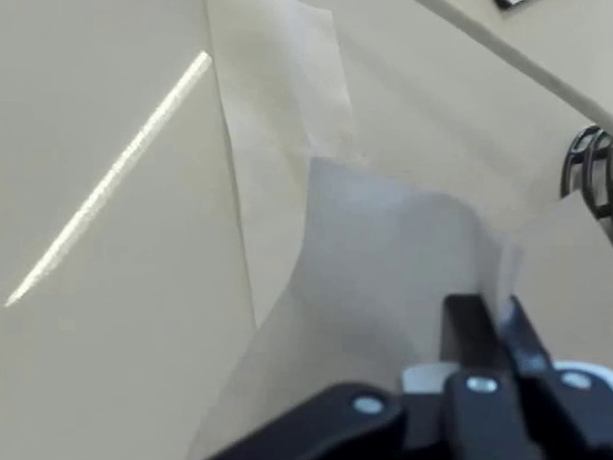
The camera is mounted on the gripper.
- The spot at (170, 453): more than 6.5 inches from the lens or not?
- Yes.
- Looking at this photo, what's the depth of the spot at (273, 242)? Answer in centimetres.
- Somewhere near 36.8 centimetres.
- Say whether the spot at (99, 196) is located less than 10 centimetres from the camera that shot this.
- No.
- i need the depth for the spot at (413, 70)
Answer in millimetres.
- About 472 millimetres from the camera.
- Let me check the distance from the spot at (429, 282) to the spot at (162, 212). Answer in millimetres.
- Roughly 189 millimetres.
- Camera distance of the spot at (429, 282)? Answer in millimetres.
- Approximately 170 millimetres.
